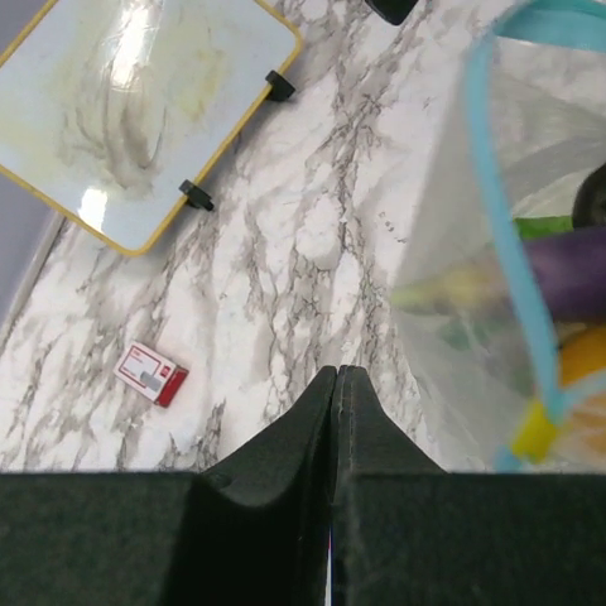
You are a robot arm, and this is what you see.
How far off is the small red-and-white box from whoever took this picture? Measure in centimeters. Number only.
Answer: 48.6
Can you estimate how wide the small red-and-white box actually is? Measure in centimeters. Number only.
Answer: 3.6
